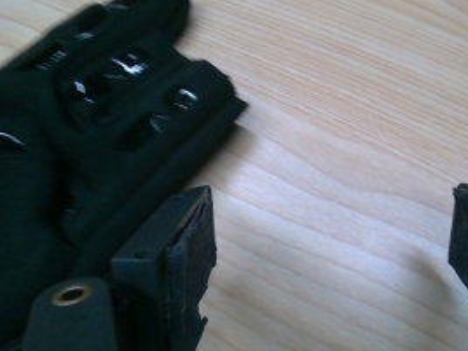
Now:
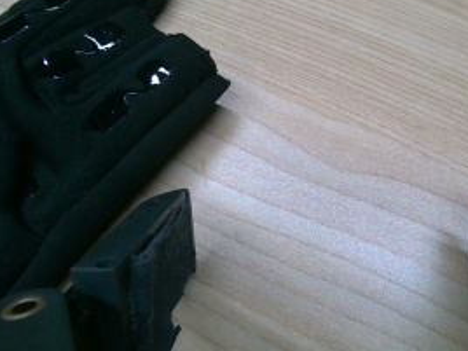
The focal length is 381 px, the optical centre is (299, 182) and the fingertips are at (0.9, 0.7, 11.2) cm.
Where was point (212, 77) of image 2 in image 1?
[231, 100]
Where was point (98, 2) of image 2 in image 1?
[126, 29]
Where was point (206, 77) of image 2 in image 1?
[227, 100]
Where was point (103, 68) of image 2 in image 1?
[132, 92]
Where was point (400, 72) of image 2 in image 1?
[407, 93]
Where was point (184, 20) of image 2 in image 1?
[203, 42]
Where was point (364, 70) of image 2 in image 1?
[373, 91]
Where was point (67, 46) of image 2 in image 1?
[99, 71]
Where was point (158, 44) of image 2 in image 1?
[182, 69]
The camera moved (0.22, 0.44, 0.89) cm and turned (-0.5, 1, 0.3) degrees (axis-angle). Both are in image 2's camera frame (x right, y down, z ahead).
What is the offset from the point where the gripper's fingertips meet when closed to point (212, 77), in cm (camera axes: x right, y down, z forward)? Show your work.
In image 1: (231, 100)
Lens distortion: small
Without the rotation = (231, 100) rotated by (0.5, -1, -0.3) degrees = (224, 97)
Disparity in y = 97 - 77 = 20 px
Pixels from centre = 97 - 182 = -85 px
Depth = (focal length * move down - pixels from centre * move ahead) / disparity = (381 * 0.44 - (-85) * 0.89) / 20 = (167.64 - (-75.65)) / 20 = 243.29 / 20 = 12.2 cm
Right of the camera = (x - centre x) * depth / focal length = (212 - 299) * 12.2 / 381 = -2.8 cm
Down from the camera = (y - centre y) * depth / focal length = (77 - 182) * 12.2 / 381 = -3.4 cm
Offset = (right, down, depth) - fingertips = (-2.8, -3.4, 12.2) - (0.9, 0.7, 11.2) = (-3.7, -4.1, 1.0) cm
Between the fingers? no
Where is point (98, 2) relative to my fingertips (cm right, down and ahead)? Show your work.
In image 1: (126, 29)
Lens distortion: small
Without the rotation = (126, 29) rotated by (0.5, -1, -0.3) degrees = (116, 25)
Disparity in y = 25 - 2 = 23 px
Pixels from centre = 25 - 182 = -157 px
Depth = (focal length * move down - pixels from centre * move ahead) / disparity = (381 * 0.44 - (-157) * 0.89) / 23 = (167.64 - (-139.73)) / 23 = 307.37 / 23 = 13.4 cm
Right of the camera = (x - centre x) * depth / focal length = (98 - 299) * 13.4 / 381 = -7.1 cm
Down from the camera = (y - centre y) * depth / focal length = (2 - 182) * 13.4 / 381 = -6.3 cm
Offset = (right, down, depth) - fingertips = (-7.1, -6.3, 13.4) - (0.9, 0.7, 11.2) = (-8.0, -7.0, 2.2) cm
Between the fingers? no
